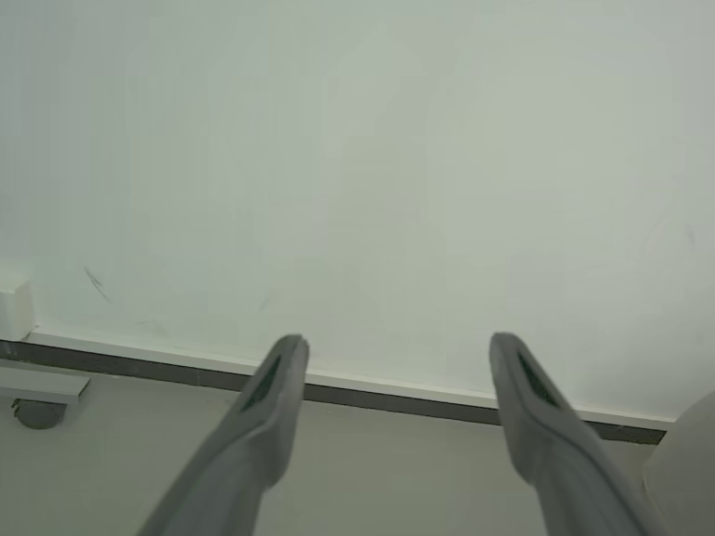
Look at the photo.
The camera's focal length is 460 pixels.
Q1. I'm trying to tell which is farther from the camera, pixel 227,256 or pixel 302,87.
A) pixel 302,87
B) pixel 227,256
A1. B)

Q2. Looking at this photo, what's the depth of pixel 478,514?
A) 91.8 cm
B) 64.7 cm
A2. B)

Q3. Range to pixel 136,224?
A) 14.4 cm
B) 148.0 cm
C) 31.4 cm
D) 68.1 cm
A3. D)

Q4. How far apart, point to point, are pixel 227,256 and pixel 118,95?
A) 24.8 cm
B) 11.4 cm
A4. A)

Q5. How far from pixel 136,224 is pixel 478,514?
A) 43.1 cm
B) 27.8 cm
C) 18.0 cm
D) 66.9 cm
A5. D)

